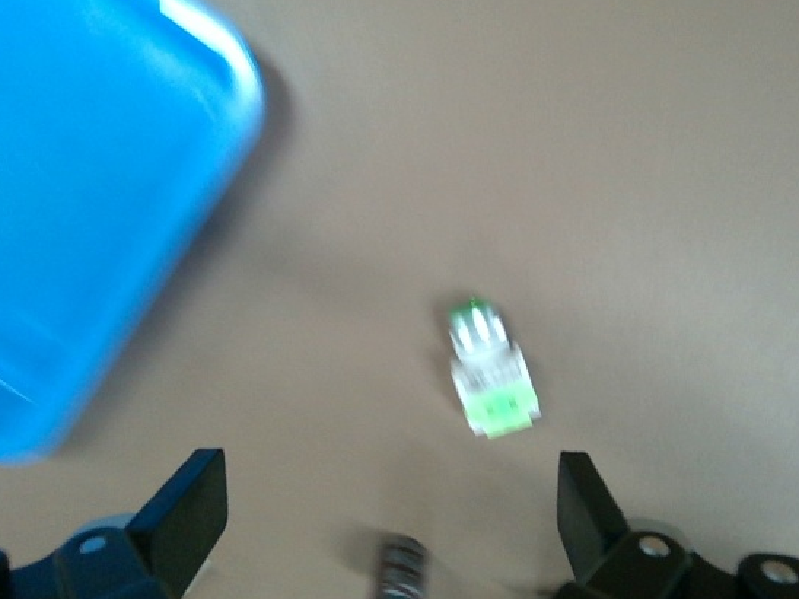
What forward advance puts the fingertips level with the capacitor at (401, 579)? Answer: around 0.115m
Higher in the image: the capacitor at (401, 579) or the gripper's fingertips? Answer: the gripper's fingertips
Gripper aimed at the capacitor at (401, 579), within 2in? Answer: no
